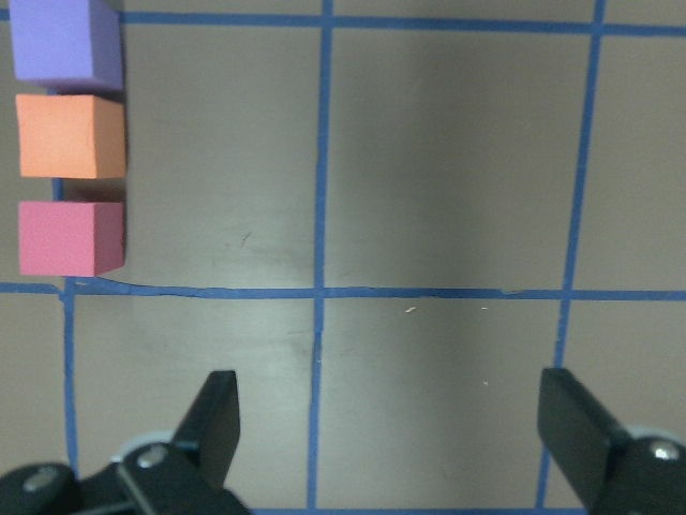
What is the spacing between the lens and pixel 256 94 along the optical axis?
1.457 feet

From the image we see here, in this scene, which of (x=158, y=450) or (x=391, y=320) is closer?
(x=158, y=450)

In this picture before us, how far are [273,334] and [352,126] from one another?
0.209 m

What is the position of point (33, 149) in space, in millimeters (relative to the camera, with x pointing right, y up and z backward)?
(-251, 84, -394)

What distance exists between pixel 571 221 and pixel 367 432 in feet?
0.945

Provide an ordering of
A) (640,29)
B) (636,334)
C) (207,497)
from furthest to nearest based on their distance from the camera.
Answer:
(636,334)
(640,29)
(207,497)

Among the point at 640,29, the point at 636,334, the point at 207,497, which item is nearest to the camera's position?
the point at 207,497

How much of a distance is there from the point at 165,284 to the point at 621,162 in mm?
441

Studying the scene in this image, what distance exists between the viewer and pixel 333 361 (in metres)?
0.491

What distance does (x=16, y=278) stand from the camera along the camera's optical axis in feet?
1.526

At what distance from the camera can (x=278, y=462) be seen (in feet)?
1.670

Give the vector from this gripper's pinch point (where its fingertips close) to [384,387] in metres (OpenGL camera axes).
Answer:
(0.021, -0.092, -0.339)

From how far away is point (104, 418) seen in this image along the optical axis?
0.493 m

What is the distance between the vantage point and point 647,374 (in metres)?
0.506

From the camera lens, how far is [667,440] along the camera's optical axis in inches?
3.92

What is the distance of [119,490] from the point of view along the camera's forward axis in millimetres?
93

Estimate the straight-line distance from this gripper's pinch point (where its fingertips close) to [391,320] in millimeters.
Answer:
329

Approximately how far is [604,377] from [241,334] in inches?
14.34

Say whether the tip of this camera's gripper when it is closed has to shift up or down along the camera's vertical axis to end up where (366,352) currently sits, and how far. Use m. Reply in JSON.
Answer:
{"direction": "down", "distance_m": 0.056}

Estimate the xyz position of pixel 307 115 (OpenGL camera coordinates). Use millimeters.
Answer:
(-40, 126, -449)

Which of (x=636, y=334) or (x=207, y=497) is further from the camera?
(x=636, y=334)

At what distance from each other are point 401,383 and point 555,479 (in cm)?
19.8

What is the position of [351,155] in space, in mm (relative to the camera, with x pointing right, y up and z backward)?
(-1, 92, -456)

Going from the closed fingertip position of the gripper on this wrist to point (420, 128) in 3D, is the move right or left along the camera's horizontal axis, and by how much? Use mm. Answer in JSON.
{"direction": "right", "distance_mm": 51}

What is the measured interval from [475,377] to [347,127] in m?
0.273

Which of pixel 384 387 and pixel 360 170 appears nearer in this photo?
pixel 360 170

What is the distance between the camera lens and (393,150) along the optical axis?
457 mm
